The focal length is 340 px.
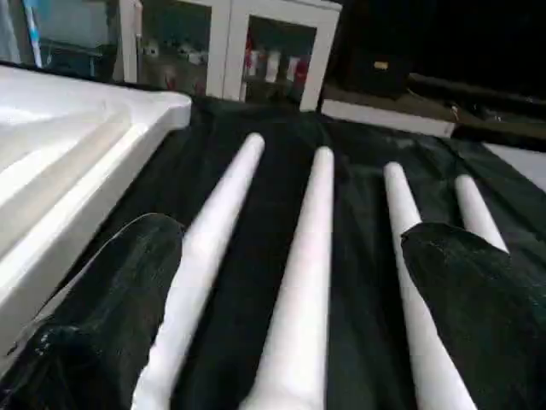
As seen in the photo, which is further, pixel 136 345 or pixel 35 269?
pixel 35 269

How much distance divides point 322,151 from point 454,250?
330mm

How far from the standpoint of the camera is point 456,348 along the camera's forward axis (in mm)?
78

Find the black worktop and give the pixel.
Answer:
(255,282)

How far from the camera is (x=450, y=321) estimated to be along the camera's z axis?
7.9 cm

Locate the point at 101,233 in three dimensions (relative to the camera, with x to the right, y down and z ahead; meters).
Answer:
(-0.130, 0.018, 0.257)

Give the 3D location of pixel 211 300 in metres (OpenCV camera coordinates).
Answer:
(-0.038, 0.057, 0.211)

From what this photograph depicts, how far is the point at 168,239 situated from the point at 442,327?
0.071 meters

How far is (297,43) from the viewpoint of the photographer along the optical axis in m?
1.125

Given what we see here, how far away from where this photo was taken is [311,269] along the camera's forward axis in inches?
7.87

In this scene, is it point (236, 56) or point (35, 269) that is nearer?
point (35, 269)

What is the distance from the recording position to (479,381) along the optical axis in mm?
73

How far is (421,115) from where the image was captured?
1286 mm

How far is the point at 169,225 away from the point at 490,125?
1.558m

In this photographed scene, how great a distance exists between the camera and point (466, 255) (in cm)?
7.2

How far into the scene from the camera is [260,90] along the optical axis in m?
1.192

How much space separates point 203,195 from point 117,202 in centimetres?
7.3

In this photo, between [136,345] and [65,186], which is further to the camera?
[65,186]
